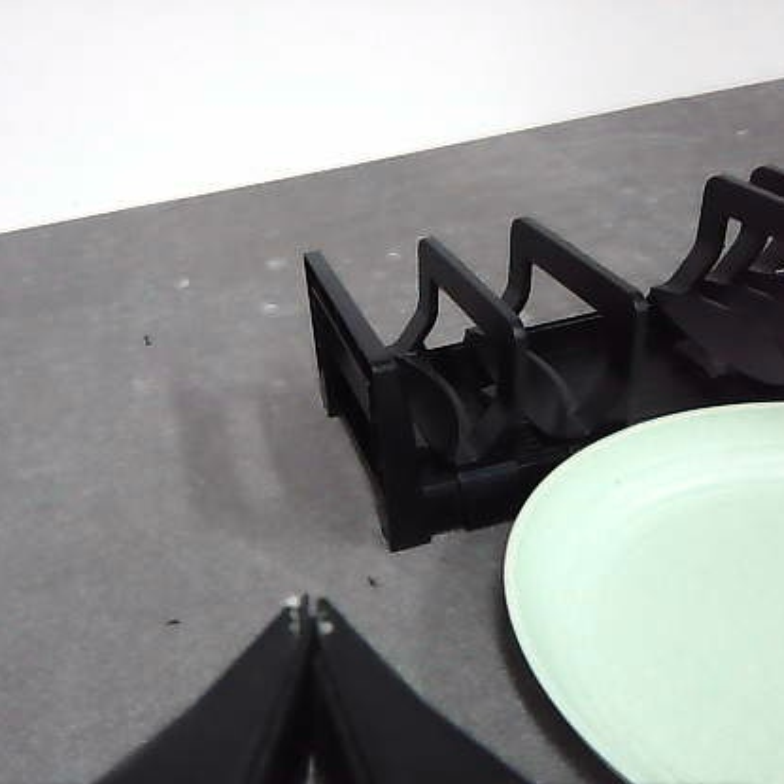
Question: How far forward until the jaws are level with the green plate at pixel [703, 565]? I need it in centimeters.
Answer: 15.8

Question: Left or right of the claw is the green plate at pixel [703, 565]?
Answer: right

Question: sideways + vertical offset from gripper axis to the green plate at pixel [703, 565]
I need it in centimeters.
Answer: 13.4 right, then 6.8 down

